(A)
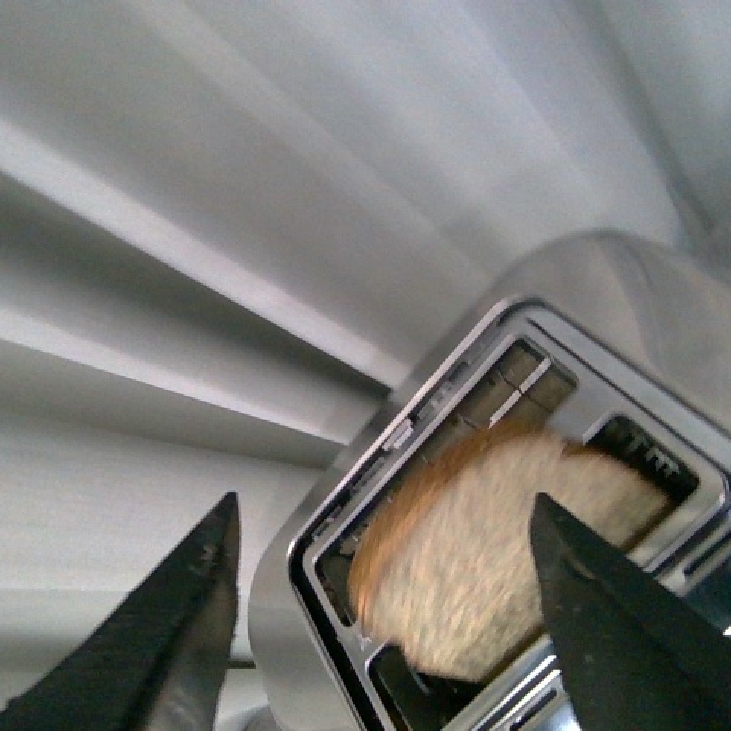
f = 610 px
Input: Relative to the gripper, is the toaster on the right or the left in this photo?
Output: right
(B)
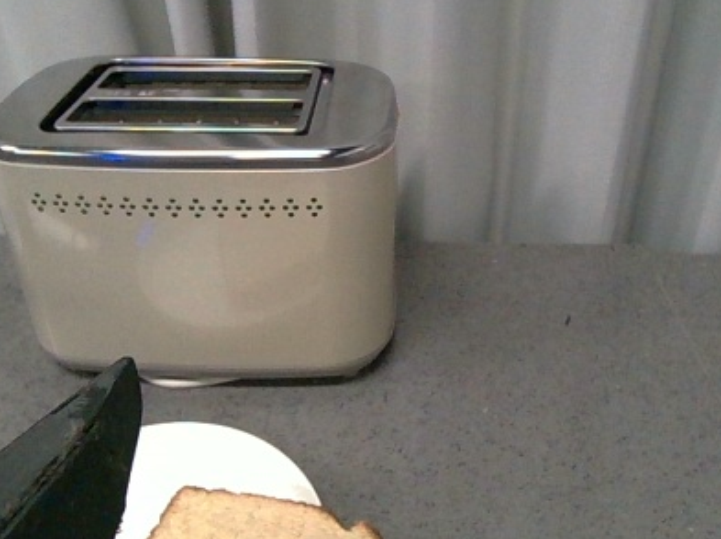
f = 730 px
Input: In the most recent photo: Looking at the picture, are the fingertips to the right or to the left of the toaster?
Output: right
